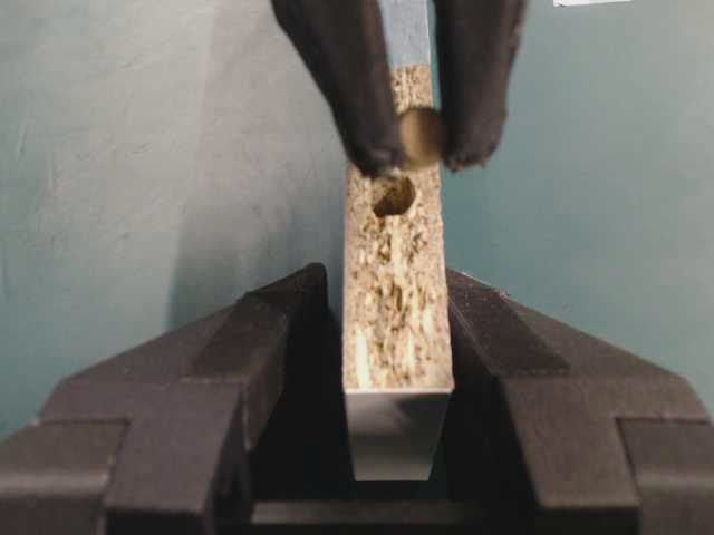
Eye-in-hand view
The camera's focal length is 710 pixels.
Guess how far the teal table @ x=134, y=167 is from the lens.
Answer: 16.3 cm
distance from camera to the surface at x=619, y=158?
Answer: 16.3 cm
distance camera the surface at x=152, y=310
Answer: 14.8 cm
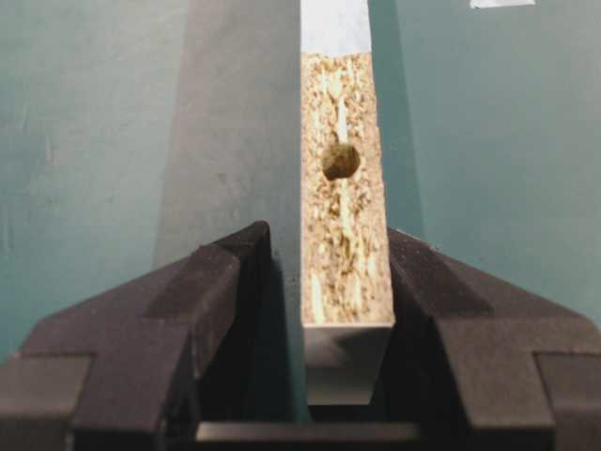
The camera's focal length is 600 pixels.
Guess how far the strip @ x=346, y=226 is from the lens.
Answer: 10.4 cm
distance from camera to the surface at x=456, y=132?
Answer: 16.3 cm
distance camera the surface at x=225, y=177
Answer: 15.7 cm
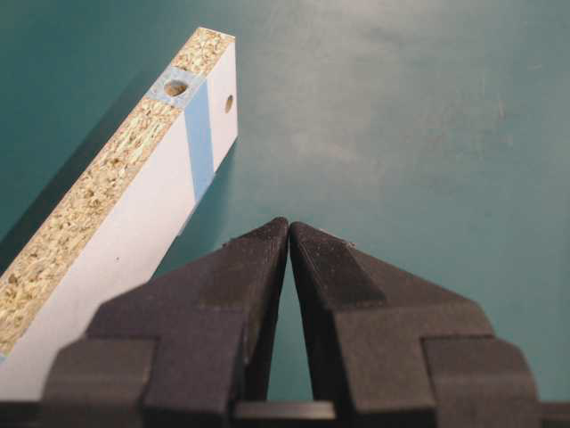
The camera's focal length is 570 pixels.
Guess how far the board @ x=134, y=222 is from the lens.
Answer: 17.4 cm
distance from camera to the surface at x=28, y=263?
Answer: 14.6 cm
distance camera the surface at x=280, y=103
Answer: 26.2 cm
